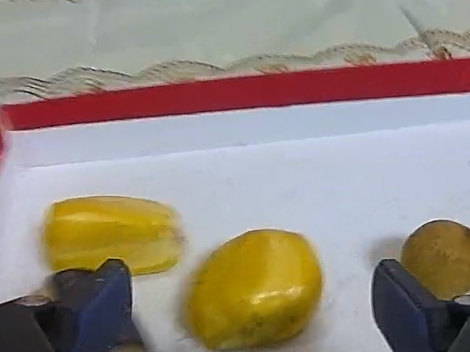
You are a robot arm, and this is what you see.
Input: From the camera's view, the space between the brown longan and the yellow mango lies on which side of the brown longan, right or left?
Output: left
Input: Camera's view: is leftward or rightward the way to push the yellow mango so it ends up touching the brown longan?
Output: rightward
